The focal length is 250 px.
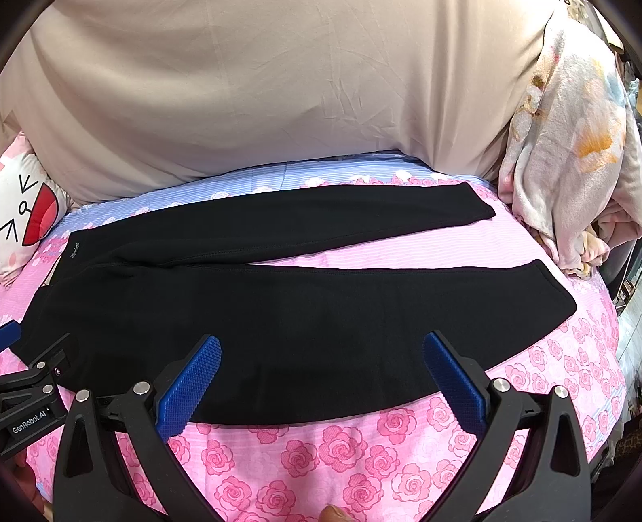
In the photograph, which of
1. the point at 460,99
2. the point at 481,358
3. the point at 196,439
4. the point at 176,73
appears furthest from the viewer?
the point at 460,99

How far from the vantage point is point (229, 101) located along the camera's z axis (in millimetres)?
335

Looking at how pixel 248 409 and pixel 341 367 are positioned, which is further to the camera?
pixel 341 367

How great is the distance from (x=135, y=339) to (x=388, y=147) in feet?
1.90

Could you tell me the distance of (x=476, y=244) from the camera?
0.34m

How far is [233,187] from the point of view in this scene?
483 mm

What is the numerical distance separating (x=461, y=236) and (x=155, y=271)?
461 mm

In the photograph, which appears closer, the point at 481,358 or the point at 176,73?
the point at 481,358

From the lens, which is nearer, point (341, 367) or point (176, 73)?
point (341, 367)

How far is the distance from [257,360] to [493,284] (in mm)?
300

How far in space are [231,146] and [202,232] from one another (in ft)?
0.63

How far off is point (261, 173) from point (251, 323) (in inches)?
14.62

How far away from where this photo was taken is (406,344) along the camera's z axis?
0.22m

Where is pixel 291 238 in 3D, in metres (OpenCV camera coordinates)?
(-0.041, -0.031, 0.339)

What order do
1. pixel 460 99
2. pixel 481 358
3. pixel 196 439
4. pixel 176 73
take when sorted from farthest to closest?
pixel 460 99
pixel 176 73
pixel 481 358
pixel 196 439

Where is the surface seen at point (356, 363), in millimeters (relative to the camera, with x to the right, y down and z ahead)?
(32, 92, 209)

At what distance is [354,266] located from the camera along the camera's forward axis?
0.31 meters

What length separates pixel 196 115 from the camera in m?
0.34

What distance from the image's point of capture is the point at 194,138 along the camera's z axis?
1.264 feet

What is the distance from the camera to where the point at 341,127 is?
1.405 feet

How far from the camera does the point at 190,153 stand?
1.375ft

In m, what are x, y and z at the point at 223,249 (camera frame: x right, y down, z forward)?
(-0.131, -0.016, 0.315)

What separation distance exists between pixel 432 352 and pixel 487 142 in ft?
1.88
